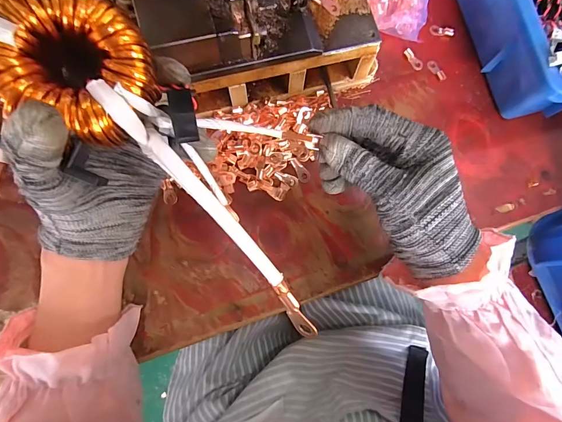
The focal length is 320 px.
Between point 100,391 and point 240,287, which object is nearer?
point 100,391

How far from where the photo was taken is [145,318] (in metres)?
0.285

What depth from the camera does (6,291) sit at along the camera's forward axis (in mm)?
287

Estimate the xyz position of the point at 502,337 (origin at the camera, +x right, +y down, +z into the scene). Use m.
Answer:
(0.147, 0.085, 0.204)

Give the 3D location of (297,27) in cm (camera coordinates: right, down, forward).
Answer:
(1.4, -14.6, 27.1)

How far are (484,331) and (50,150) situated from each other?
0.272 metres

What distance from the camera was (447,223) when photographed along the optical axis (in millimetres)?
189

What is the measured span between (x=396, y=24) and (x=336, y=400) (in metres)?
0.394

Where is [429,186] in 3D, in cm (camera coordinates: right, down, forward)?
(8.9, -1.4, 19.0)

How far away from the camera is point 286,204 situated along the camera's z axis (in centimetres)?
31.2

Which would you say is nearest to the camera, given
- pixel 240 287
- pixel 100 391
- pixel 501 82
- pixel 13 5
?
pixel 13 5

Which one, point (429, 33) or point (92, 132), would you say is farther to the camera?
point (429, 33)

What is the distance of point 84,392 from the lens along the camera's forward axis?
0.746ft

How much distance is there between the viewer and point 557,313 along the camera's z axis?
1.131 feet

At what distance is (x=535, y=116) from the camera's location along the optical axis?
1.098 feet

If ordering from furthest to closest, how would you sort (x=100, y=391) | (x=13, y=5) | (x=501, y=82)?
(x=501, y=82) > (x=100, y=391) > (x=13, y=5)

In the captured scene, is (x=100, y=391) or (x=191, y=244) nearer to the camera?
(x=100, y=391)

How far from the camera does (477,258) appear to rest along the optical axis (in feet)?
0.635

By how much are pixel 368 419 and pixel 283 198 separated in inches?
9.57

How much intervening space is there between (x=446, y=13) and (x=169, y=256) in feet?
1.257

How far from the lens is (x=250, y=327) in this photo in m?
0.379

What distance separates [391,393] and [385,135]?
1.001 ft

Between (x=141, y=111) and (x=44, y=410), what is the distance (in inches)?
8.02
